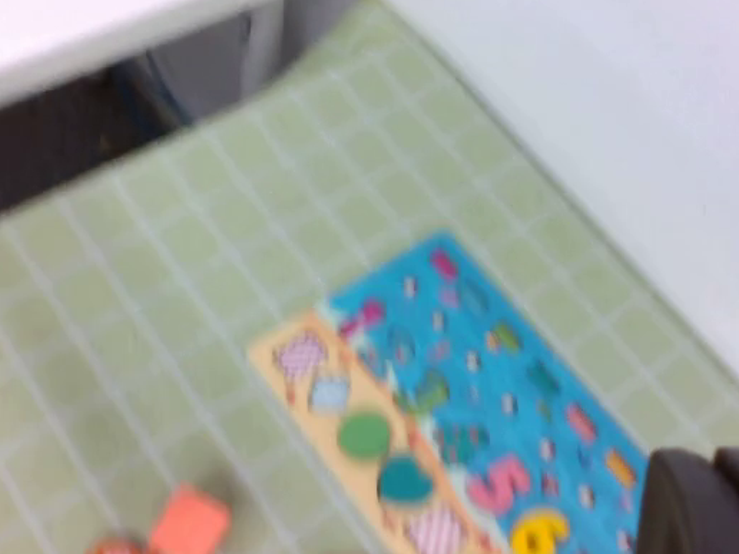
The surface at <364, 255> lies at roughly 23.5 inches from the camera.
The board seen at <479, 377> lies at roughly 22.4 inches from the camera.
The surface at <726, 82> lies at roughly 19.8 inches from the camera.
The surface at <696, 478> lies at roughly 4.0 inches from the camera.
